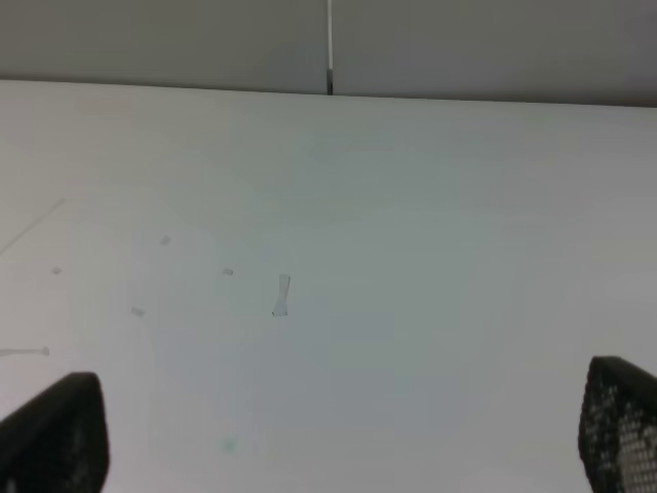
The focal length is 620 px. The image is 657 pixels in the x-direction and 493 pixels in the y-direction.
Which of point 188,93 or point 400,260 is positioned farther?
point 188,93

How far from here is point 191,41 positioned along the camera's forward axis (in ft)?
2.322

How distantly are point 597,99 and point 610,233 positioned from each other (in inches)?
9.46

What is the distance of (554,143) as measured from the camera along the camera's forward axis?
641 millimetres

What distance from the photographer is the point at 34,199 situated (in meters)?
0.558

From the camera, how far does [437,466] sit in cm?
38.8

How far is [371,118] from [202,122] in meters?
0.180

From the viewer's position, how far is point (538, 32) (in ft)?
2.175

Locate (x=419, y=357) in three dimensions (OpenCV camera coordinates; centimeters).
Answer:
(6.3, 7.6, 44.4)

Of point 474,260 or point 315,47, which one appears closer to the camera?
point 474,260

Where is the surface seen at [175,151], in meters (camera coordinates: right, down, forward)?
(-0.155, -0.099, 0.626)

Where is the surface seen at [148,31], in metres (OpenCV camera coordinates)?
(-0.203, -0.244, 0.704)

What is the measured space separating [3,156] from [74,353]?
0.266 m

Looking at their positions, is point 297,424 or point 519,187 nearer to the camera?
point 297,424

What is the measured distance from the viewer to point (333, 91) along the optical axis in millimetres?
734

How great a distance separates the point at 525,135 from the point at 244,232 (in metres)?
0.317

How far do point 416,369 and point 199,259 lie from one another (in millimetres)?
196

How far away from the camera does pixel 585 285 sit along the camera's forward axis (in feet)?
1.628

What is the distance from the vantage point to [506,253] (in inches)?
20.52

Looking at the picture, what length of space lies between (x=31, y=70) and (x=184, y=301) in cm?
44.7

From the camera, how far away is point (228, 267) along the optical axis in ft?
1.651
